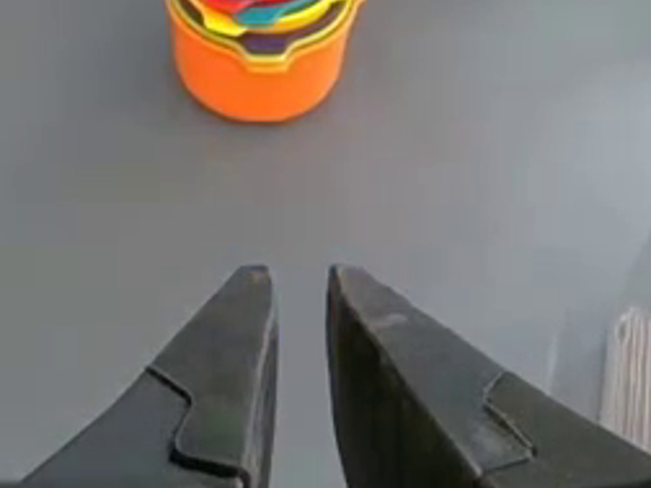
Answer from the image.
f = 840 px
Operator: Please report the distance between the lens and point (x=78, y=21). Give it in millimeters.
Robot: 425
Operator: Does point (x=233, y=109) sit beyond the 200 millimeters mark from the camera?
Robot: yes
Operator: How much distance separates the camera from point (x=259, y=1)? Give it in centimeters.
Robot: 34.1
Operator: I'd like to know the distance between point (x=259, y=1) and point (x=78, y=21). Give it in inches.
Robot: 5.3
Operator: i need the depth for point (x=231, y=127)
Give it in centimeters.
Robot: 39.5
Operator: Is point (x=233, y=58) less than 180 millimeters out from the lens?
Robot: no
